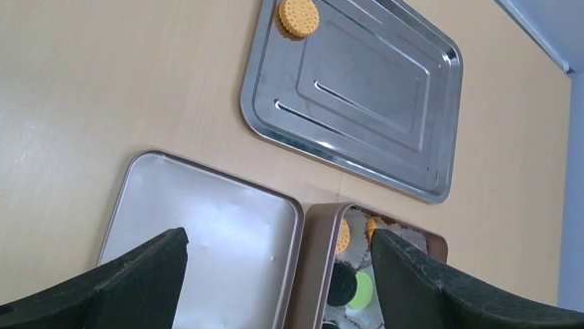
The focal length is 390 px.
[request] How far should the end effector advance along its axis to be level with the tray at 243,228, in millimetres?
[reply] 136mm
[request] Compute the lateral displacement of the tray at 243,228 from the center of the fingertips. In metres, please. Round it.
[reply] left by 0.04m
